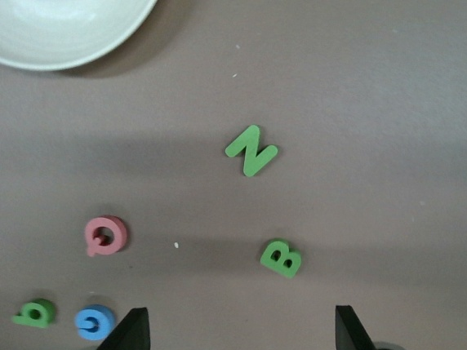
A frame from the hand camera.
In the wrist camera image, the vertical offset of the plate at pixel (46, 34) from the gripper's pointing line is 16.9 cm up.
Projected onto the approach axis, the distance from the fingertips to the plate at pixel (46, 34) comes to 8.5 cm.
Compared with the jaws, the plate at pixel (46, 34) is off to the left.
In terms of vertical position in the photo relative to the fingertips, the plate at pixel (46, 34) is further up.
